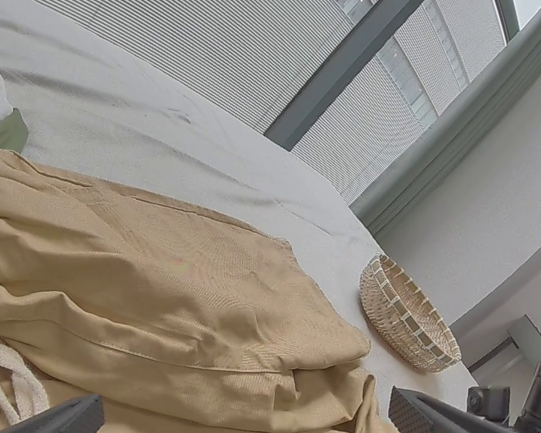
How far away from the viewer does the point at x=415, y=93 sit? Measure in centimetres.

156.2 centimetres

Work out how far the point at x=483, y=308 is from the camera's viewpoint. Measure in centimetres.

172.8 centimetres

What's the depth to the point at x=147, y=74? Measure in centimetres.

80.2 centimetres

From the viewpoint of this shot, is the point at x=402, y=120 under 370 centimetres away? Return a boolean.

True

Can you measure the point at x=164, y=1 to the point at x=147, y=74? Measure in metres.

0.388 metres

